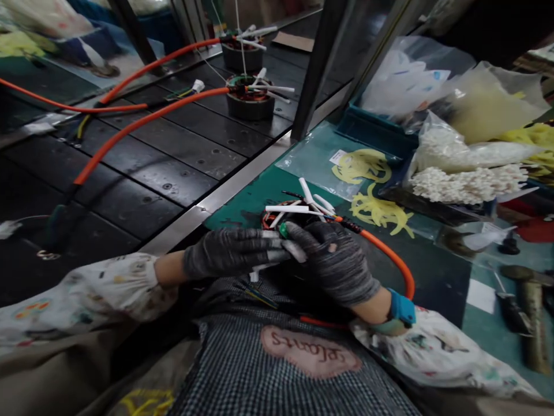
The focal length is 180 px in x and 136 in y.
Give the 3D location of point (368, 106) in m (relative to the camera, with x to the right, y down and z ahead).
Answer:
(0.200, -0.296, 0.398)

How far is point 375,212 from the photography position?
38.9 cm

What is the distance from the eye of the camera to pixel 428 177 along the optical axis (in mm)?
293

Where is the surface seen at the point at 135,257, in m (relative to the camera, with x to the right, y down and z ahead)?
(-0.203, 0.093, 0.258)

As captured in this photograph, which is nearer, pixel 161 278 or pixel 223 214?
pixel 161 278

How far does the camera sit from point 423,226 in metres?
0.393

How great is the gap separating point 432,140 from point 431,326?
343mm

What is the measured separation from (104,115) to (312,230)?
59.6cm

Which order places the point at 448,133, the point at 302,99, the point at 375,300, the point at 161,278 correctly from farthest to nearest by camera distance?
the point at 302,99 → the point at 448,133 → the point at 161,278 → the point at 375,300

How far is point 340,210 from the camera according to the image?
1.267ft

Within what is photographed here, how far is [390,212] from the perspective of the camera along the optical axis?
394mm

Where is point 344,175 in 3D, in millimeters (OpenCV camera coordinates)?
(159, -102, 424)

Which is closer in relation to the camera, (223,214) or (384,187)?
(223,214)

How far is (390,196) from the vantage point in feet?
1.304

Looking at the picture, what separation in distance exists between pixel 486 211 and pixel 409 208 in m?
0.128

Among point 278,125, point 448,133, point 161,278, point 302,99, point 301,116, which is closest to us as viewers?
point 161,278

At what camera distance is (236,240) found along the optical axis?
8.78 inches

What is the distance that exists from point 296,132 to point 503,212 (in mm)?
541

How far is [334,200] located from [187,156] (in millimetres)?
351

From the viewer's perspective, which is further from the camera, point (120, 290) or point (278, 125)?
point (278, 125)

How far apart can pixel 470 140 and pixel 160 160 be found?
0.624 metres

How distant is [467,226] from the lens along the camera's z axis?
0.406 meters

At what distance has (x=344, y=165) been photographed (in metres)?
0.438
